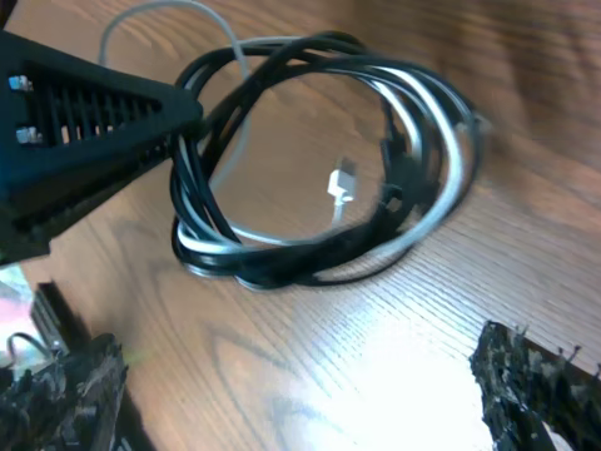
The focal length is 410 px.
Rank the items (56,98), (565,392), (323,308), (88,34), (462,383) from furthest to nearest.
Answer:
(88,34) → (323,308) → (462,383) → (56,98) → (565,392)

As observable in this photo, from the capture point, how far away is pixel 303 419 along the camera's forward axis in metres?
0.310

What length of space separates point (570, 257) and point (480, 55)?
123mm

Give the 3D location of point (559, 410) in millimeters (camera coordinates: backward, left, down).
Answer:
(-68, -43, 31)

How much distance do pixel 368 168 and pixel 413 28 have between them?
94 millimetres

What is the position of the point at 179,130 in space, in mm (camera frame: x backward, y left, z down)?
(-159, 48, -37)

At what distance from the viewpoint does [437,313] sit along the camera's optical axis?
0.249 metres

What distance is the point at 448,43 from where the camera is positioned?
0.250 meters

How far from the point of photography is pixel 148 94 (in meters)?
0.156

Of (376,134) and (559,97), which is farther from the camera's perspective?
(376,134)

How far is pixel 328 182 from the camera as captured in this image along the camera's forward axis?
302 millimetres

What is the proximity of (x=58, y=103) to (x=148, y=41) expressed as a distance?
0.375 meters

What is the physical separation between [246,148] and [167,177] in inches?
4.85

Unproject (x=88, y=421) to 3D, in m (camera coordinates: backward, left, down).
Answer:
(-0.083, 0.044, 0.041)

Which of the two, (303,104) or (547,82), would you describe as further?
(303,104)

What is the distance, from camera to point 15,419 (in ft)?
0.199

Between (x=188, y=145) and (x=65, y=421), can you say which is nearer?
(x=65, y=421)

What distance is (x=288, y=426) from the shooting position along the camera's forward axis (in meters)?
0.319

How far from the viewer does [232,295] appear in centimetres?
36.3

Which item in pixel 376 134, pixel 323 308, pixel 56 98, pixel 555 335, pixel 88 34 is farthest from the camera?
pixel 88 34

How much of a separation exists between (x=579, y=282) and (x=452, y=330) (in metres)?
0.070

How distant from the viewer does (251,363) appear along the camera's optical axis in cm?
34.6

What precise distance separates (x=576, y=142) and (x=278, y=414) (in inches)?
10.86
